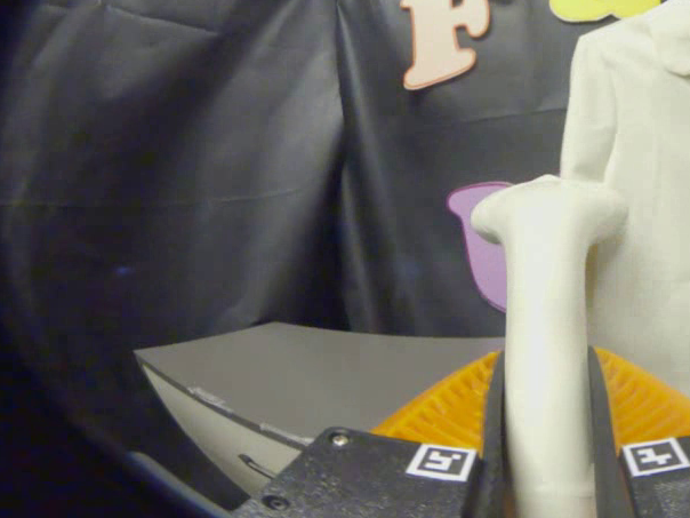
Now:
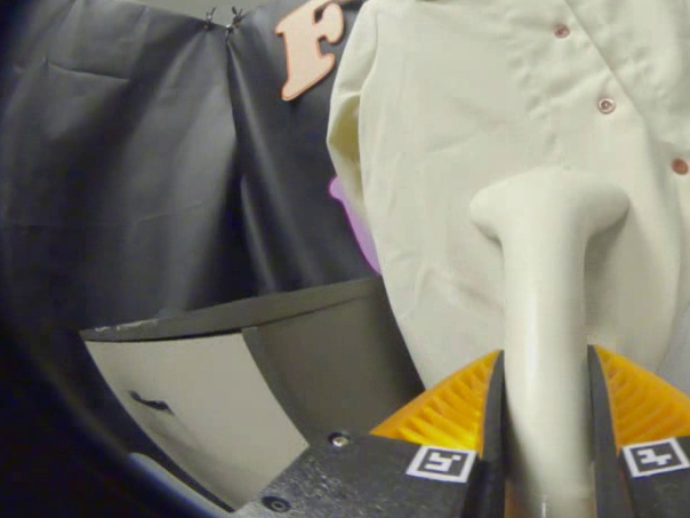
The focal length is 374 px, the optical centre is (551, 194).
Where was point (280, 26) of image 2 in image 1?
[407, 0]
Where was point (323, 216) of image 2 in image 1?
[431, 225]
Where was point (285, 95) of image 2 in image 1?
[407, 82]
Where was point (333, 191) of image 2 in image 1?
[452, 203]
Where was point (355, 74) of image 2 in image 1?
[594, 151]
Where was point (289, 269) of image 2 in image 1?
[384, 275]
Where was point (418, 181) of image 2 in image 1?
[669, 306]
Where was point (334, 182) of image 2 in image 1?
[459, 194]
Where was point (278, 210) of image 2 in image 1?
[381, 211]
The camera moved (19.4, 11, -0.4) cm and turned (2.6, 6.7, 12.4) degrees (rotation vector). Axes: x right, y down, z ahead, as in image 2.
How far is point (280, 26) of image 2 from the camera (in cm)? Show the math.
Match in image 1: (407, 0)
Lens distortion: too large to triangulate
Depth ≈ 70.8 cm
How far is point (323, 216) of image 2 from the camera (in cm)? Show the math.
Match in image 1: (431, 225)
Lens distortion: too large to triangulate
Depth ≈ 67.9 cm
